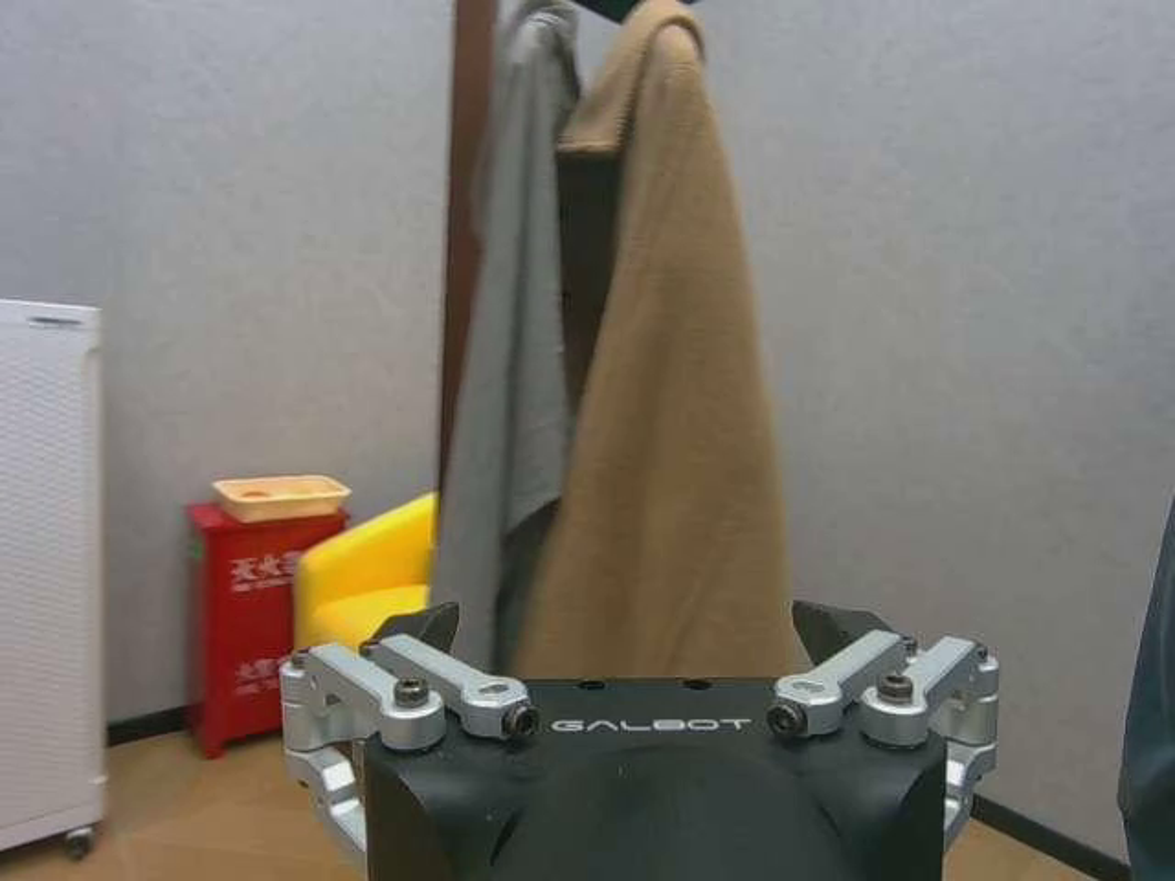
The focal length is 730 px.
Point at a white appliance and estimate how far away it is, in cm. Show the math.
Position in the image: (46, 569)
Edges: (53, 303), (53, 836)
Size in the image = 836 - 303 = 533 px
Physical size ~ 105.2 cm
Distance from the camera = focal length * physical size / size in the image = 730 * 105.2 / 533 = 144.1 cm
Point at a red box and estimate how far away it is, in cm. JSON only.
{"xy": [241, 615], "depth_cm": 173.1}
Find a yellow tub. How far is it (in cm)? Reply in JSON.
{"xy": [364, 590], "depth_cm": 178.9}
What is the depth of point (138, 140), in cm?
158.9
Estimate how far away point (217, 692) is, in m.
1.705
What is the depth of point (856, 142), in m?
1.827
